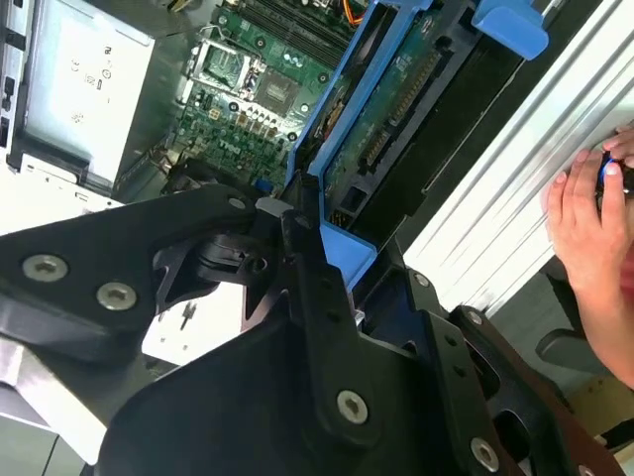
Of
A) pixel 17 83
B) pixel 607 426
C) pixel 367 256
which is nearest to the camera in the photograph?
pixel 367 256

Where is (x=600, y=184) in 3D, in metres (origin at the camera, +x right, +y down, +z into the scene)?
(0.339, -0.061, 0.462)

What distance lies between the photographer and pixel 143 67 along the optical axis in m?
0.294

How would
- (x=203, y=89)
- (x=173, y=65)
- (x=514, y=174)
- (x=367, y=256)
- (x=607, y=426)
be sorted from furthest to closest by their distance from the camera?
(x=607, y=426) → (x=514, y=174) → (x=203, y=89) → (x=173, y=65) → (x=367, y=256)

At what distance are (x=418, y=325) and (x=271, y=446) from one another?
0.053 meters

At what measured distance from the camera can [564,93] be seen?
451mm

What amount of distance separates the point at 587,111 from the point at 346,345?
20.83 inches

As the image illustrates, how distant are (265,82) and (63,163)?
0.216 m

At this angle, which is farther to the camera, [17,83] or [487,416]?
[17,83]

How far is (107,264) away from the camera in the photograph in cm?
7.1

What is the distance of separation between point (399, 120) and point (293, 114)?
0.356 metres

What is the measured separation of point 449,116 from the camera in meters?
0.108

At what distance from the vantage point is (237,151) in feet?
1.551

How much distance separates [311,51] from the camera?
1.346ft

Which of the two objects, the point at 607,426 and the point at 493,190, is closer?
the point at 493,190

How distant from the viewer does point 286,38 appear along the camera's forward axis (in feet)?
1.326

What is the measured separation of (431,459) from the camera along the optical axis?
6.9cm

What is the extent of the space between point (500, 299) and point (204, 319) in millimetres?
475

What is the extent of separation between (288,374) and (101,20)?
0.309 metres

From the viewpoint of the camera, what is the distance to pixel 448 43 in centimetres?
10.2

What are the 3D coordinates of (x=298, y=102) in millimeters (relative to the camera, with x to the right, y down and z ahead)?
(-18, -150, 442)

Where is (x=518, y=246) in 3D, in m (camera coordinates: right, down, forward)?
(0.293, 0.015, 0.562)

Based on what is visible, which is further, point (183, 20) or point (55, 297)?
point (183, 20)
